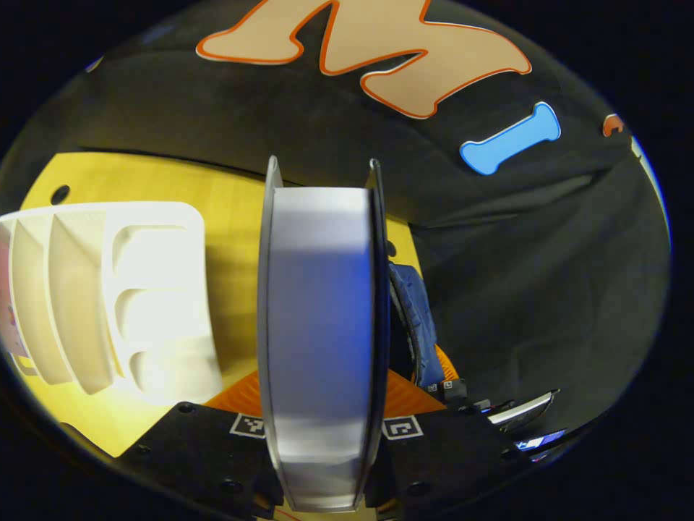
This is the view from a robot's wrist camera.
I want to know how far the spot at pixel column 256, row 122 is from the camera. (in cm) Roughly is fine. About 28 cm.
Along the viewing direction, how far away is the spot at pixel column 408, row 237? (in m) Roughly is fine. The camera is 0.78 m from the spot at pixel column 408, row 237.
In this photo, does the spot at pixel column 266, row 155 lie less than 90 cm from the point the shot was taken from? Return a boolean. true
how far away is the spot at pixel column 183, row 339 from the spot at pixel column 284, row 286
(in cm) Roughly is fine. I'd say 18 cm.
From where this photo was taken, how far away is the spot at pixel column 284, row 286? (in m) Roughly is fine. The depth is 0.07 m.
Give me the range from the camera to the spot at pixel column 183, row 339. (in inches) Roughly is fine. The spot at pixel column 183, row 339 sits about 7 in away.
